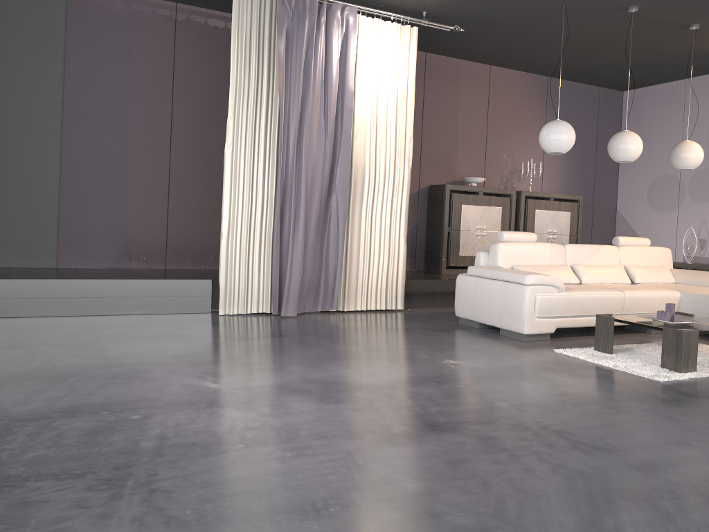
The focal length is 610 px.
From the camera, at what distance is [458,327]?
5.35 metres

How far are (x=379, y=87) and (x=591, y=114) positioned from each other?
4282mm

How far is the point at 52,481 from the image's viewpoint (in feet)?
6.42

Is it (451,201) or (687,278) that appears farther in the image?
(451,201)

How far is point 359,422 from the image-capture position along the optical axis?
268 centimetres

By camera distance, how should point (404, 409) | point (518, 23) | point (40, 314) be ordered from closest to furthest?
1. point (404, 409)
2. point (40, 314)
3. point (518, 23)

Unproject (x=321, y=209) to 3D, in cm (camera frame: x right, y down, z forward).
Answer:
(-30, -24, 566)

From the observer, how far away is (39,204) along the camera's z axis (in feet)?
18.9

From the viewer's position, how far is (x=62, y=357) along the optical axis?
3579 mm

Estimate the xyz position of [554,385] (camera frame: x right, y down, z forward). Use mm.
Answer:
(1137, 852, 3490)

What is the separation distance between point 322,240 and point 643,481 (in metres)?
3.89

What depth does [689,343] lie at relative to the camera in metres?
3.93

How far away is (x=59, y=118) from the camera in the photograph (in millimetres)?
5796

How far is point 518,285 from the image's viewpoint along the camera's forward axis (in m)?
4.87

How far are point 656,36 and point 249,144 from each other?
4.48m

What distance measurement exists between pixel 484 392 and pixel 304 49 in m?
3.47

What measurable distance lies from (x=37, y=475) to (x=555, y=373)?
290 cm

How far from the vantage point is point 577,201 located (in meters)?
8.29

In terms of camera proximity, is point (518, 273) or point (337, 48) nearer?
point (518, 273)

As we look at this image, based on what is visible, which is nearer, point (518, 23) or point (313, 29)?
point (313, 29)

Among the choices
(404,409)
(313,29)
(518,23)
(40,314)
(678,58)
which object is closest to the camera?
(404,409)

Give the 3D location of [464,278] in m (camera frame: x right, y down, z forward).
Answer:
(0.99, 0.38, 5.48)

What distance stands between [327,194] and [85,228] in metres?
2.37
